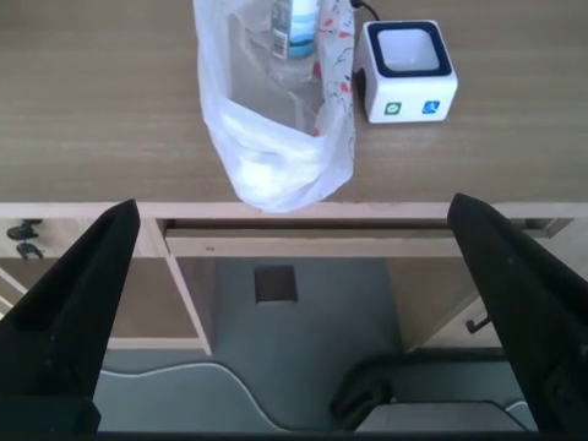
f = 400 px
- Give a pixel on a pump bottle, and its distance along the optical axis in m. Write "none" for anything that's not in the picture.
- none
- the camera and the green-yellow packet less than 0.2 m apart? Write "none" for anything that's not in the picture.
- none
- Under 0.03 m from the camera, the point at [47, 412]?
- no
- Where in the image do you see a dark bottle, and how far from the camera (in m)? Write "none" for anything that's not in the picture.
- none
